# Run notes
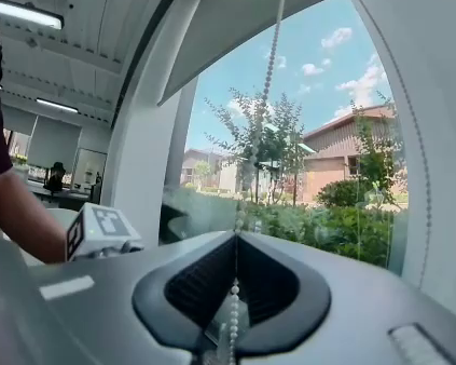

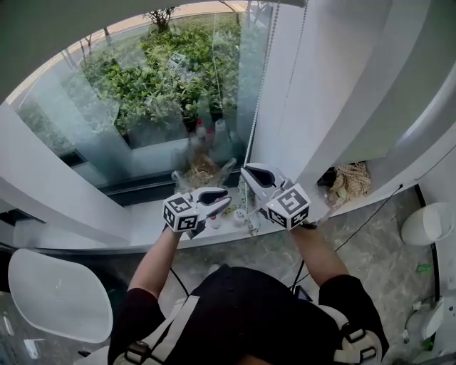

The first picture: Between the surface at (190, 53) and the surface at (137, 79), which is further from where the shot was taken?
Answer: The surface at (137, 79).
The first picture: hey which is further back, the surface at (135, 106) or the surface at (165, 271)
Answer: The surface at (135, 106).
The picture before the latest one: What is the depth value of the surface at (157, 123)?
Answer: About 65.7 centimetres.
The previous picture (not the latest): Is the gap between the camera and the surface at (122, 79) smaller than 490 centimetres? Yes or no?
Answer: Yes.
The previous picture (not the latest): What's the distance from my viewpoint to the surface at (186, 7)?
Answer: About 66.5 centimetres.
